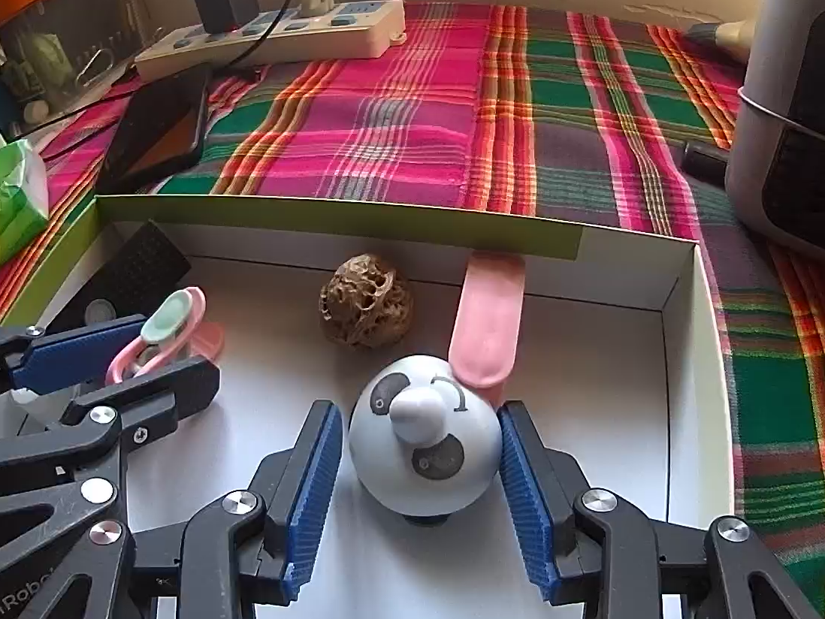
Operator: How far should the jaws open to grab the brown carved ball?
(A) 59 mm (B) 28 mm (C) 6 mm (D) 13 mm
Robot: (B) 28 mm
Operator: Please determine how far apart the brown carved ball seen at <369, 297> and the round white panda-faced toy seen at <423, 436> are.
(A) 92 mm (B) 10 mm (C) 21 mm (D) 44 mm
Robot: (D) 44 mm
Operator: Which has more distance from the camera: the round white panda-faced toy or the brown carved ball?
(A) the brown carved ball (B) the round white panda-faced toy
Robot: (A) the brown carved ball
